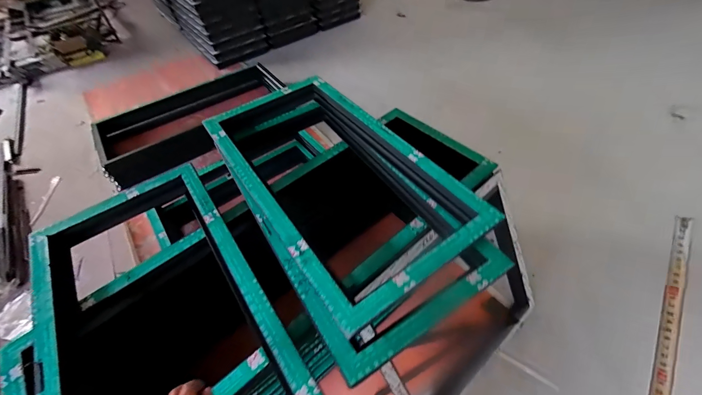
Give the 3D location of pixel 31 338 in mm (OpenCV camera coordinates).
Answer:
(-789, 349, 777)

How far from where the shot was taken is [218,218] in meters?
0.921

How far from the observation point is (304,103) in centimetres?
127.6

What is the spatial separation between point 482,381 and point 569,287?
2.160 ft

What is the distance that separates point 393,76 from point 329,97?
163.3 cm

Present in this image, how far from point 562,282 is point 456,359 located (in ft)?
2.227

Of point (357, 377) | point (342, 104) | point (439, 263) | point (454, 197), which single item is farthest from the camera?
point (342, 104)

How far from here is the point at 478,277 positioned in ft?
2.462

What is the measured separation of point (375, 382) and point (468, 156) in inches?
37.12

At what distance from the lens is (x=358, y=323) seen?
637mm

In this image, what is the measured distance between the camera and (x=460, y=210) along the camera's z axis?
2.764 feet

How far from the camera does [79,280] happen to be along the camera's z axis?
162.3 centimetres

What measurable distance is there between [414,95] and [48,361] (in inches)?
97.72

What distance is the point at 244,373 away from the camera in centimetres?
71.0

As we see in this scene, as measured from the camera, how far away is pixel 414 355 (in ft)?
4.314

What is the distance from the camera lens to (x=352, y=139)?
1.178 metres

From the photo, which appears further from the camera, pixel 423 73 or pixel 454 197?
pixel 423 73

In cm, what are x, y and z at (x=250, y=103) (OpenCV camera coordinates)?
(-38.7, -36.1, 121.0)

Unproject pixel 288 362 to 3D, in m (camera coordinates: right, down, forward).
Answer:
(-0.131, 0.347, 0.660)

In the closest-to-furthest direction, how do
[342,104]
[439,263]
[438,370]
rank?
[439,263] → [342,104] → [438,370]

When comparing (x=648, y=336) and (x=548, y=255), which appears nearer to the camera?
(x=648, y=336)

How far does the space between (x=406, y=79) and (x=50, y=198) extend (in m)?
2.683

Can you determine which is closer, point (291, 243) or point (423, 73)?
point (291, 243)
